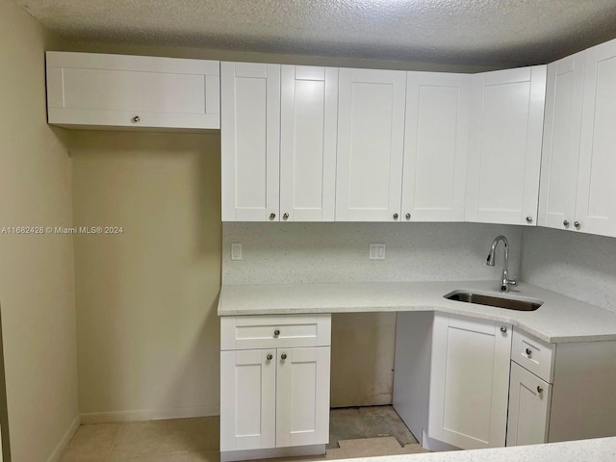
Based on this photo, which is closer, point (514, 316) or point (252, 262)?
point (514, 316)

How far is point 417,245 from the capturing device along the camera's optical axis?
291 centimetres

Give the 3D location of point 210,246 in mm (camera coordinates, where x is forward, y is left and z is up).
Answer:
(2736, 651, -106)

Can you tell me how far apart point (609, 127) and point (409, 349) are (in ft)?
5.51

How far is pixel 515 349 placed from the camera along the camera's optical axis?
2143 mm

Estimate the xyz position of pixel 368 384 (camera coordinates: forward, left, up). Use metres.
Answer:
(3.00, -0.44, -1.12)

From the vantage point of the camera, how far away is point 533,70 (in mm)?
2344

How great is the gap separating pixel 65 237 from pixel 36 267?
42cm

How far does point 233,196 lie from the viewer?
2371mm

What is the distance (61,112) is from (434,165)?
84.9 inches

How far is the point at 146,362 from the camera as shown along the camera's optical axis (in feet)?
9.07

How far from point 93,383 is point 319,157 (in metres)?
2.10

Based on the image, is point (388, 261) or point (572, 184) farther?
point (388, 261)

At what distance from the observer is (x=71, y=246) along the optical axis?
8.52ft

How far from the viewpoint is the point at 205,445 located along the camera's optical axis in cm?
255

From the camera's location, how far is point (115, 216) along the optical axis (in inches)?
104

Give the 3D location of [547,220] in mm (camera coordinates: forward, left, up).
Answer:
(2354, -1372, 58)

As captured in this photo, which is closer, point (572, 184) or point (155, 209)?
point (572, 184)

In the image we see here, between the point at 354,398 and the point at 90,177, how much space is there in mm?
2347

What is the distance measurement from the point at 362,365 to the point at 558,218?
161cm

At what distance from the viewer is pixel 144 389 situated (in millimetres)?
2781
